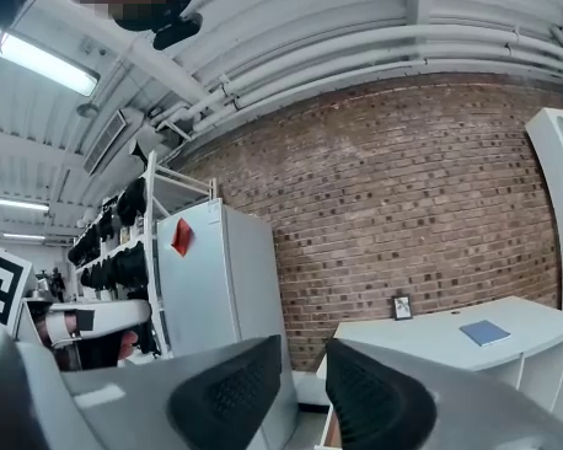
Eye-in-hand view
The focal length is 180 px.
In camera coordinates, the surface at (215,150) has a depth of 172.0 centimeters.
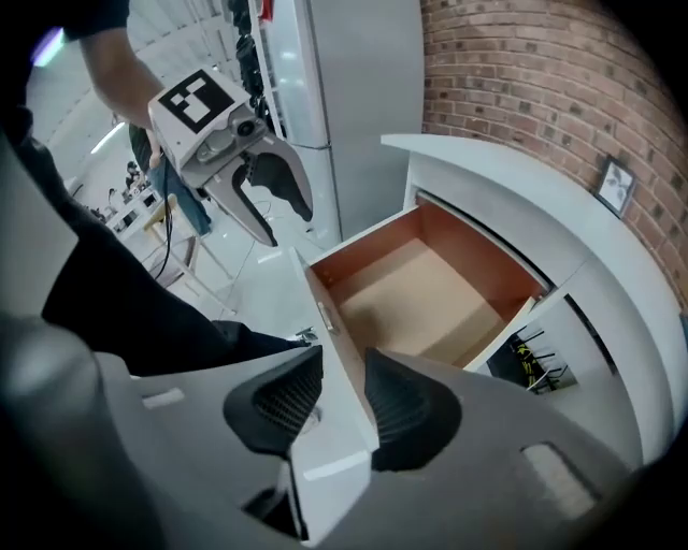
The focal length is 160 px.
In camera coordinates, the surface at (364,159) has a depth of 57.1 centimeters.
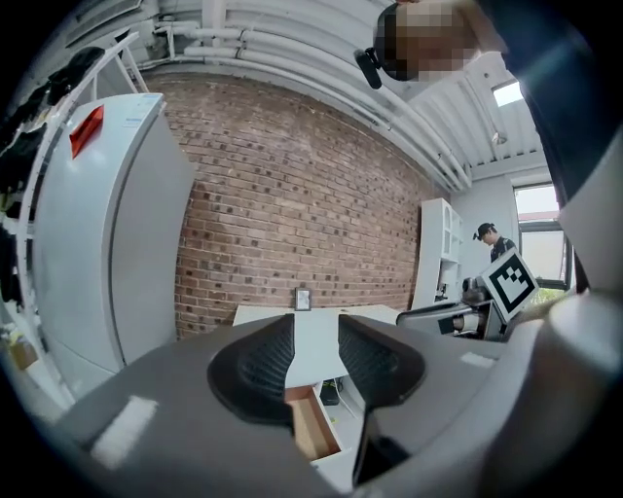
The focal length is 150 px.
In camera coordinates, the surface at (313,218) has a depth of 97.0 centimeters.
